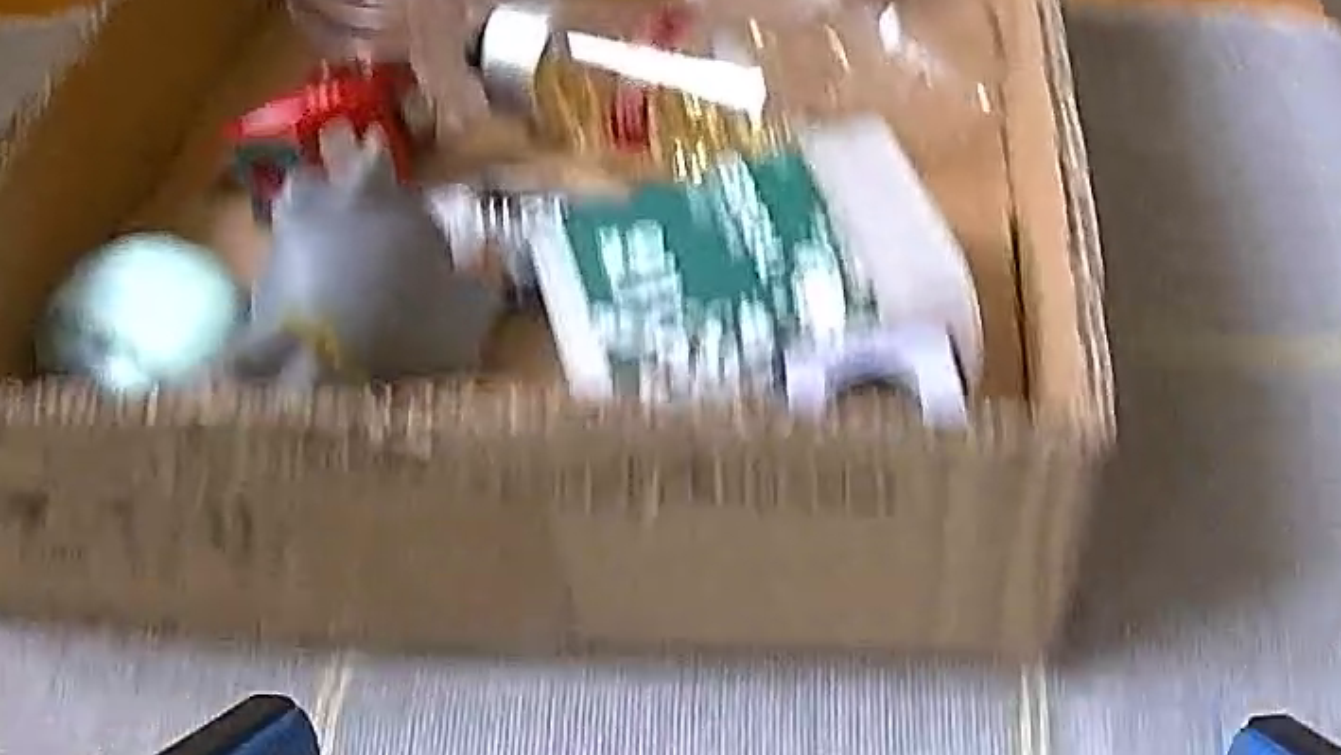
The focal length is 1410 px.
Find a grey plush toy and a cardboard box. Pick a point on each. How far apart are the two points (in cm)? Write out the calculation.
Grey plush toy: pixel (367, 294), depth ≈ 28.3 cm
Cardboard box: pixel (515, 515), depth ≈ 24.7 cm
Difference in the image plane ≈ 5.7 cm
Depth difference = 28.3 − 24.7 = 3.6 cm
Total distance = √(difference in the image plane² + depth difference²) = √(5.7² + 3.6²) = 6.7 cm
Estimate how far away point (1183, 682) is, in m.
0.284
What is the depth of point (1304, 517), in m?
0.313
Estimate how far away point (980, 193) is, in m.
0.362
